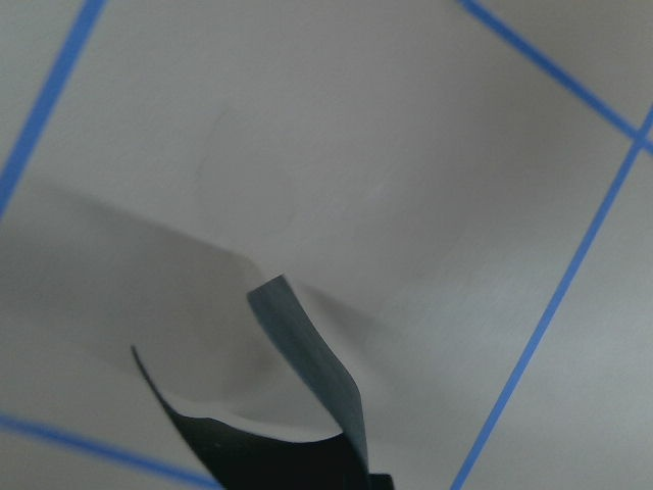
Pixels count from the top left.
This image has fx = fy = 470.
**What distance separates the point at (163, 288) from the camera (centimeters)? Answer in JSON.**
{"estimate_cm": 31.3}

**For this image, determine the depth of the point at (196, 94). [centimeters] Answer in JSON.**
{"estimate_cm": 29.9}

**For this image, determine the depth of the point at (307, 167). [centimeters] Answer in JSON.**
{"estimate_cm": 32.8}

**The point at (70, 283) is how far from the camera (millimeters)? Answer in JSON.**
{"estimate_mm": 297}

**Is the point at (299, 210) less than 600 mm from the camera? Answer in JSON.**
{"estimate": true}

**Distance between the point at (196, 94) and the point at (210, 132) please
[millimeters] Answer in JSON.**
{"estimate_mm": 25}

